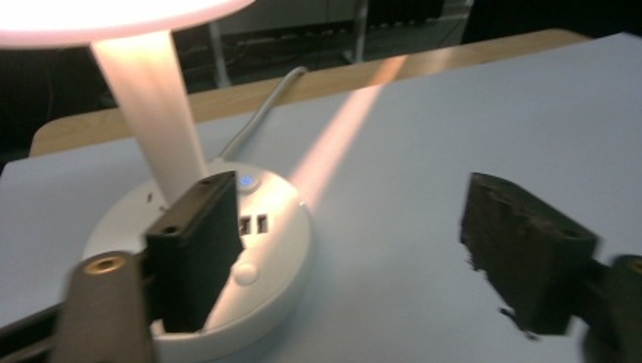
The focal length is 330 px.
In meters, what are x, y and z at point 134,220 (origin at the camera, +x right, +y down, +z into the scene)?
(-0.103, 0.021, 0.180)

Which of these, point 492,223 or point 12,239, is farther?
point 12,239

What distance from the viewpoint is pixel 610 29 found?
0.816m

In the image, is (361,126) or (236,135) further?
(361,126)

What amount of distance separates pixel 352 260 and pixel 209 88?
1580 millimetres

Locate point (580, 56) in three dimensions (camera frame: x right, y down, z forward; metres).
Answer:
(0.344, -0.166, 0.433)

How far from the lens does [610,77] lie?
39.0 centimetres

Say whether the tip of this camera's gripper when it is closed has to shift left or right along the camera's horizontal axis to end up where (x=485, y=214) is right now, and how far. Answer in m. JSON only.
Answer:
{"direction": "right", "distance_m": 0.035}

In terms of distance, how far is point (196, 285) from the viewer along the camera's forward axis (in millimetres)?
70

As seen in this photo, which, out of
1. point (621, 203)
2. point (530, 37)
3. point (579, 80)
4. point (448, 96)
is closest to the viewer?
point (621, 203)

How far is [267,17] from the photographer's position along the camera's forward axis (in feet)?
5.257

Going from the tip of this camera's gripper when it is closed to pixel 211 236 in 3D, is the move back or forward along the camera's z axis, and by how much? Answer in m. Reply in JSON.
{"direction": "back", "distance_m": 0.035}

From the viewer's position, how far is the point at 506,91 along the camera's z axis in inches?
14.14

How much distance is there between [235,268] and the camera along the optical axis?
156mm

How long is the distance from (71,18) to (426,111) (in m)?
0.295

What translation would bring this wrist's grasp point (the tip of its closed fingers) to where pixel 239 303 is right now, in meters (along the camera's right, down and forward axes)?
(-0.046, 0.046, 0.032)

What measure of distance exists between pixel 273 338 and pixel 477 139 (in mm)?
237

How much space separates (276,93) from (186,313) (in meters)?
0.288

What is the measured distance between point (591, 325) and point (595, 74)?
1.515 feet

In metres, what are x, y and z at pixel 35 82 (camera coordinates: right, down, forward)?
(-0.999, -0.348, 1.141)

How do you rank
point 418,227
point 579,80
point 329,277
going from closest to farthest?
1. point 329,277
2. point 418,227
3. point 579,80

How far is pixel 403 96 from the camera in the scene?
34.6 centimetres

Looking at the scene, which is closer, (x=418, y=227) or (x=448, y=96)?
(x=418, y=227)

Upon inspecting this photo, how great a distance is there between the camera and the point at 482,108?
0.331 meters

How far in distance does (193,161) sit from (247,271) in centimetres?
5.8

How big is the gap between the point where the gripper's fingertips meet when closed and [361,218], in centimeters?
11.1

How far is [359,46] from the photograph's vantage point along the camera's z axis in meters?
1.699
